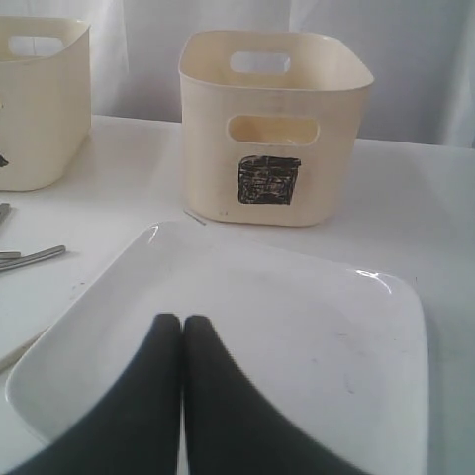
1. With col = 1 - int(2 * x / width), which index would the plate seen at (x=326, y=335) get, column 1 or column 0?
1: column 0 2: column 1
1
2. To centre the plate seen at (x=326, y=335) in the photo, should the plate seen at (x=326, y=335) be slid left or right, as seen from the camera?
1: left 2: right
1
